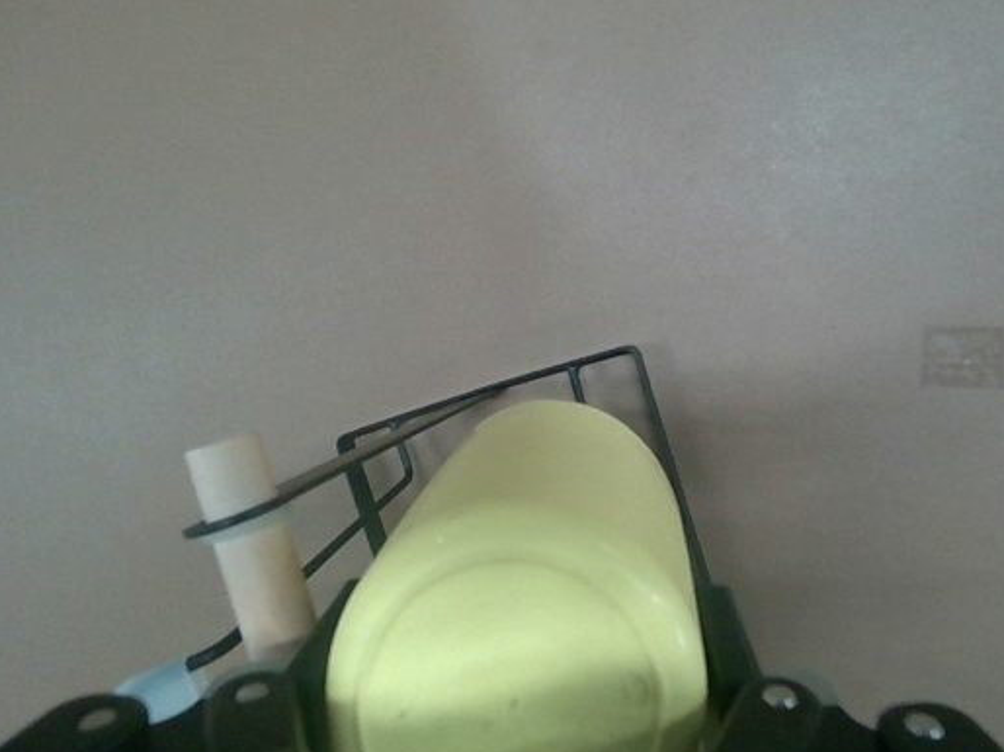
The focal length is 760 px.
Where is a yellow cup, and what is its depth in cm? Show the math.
Location: (516, 667)
Endpoints: (346, 605), (694, 605)
Apparent size = 694 - 346 = 348 px
Actual size ~ 5.3 cm
Depth = focal length * actual size / apparent size = 760 * 5.3 / 348 = 11.6 cm
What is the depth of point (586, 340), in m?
0.305
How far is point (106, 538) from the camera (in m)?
0.347
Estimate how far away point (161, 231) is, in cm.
33.3
